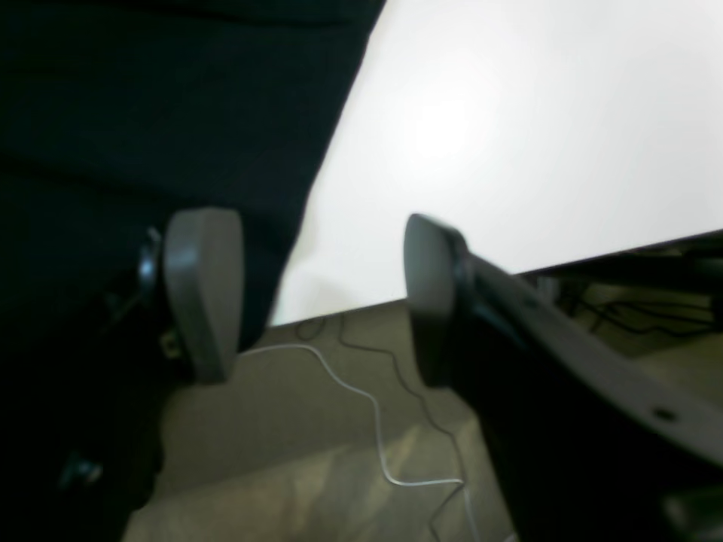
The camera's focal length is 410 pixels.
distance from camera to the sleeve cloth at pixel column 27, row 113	113 mm.
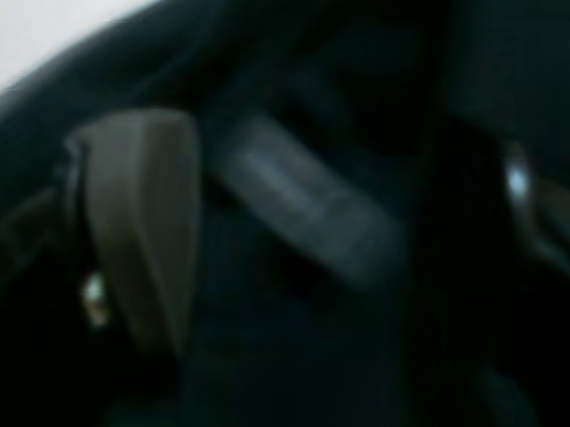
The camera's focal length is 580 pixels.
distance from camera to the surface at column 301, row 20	158 mm.
